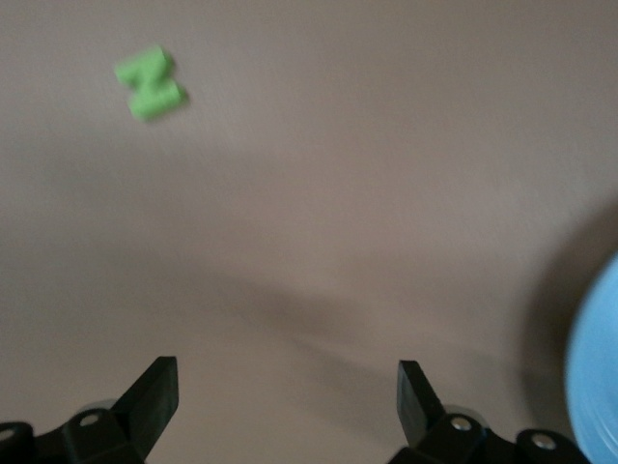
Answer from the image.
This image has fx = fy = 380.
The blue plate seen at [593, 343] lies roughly 15.8cm from the fingertips.
